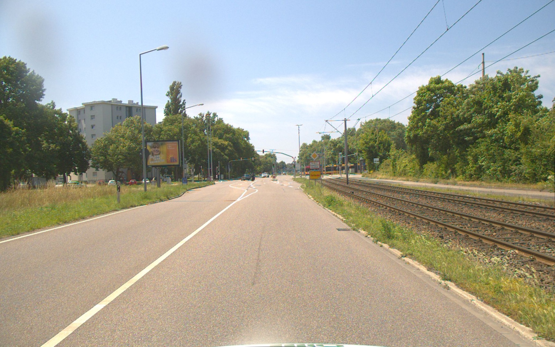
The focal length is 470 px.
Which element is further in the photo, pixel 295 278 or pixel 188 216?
pixel 188 216

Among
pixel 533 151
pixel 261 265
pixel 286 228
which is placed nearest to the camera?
pixel 261 265

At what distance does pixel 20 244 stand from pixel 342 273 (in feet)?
25.3

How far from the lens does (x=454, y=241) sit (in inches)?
406

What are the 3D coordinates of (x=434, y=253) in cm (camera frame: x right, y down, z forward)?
(283, 147, 866)

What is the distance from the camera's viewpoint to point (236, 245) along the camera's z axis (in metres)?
10.4

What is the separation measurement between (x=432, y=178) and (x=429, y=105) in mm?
8113

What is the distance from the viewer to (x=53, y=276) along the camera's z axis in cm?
716

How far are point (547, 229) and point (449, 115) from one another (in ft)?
117

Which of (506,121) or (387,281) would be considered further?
(506,121)

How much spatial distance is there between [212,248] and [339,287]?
4.07m

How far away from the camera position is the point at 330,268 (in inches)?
305

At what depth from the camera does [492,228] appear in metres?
12.3

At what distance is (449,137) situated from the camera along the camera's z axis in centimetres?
5073

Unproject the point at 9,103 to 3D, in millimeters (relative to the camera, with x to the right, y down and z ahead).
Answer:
(-42126, -9858, 72244)

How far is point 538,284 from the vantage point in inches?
245

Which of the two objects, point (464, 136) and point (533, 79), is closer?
point (533, 79)

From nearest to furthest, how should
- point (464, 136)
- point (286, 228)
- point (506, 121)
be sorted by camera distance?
point (286, 228)
point (506, 121)
point (464, 136)

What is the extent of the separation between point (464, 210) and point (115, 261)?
13073 millimetres

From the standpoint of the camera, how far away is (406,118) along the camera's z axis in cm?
5552

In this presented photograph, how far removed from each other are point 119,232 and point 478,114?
3950 cm

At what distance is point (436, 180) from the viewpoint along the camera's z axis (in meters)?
50.5

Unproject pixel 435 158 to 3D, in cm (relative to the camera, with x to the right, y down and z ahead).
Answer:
(1778, -129, 5401)
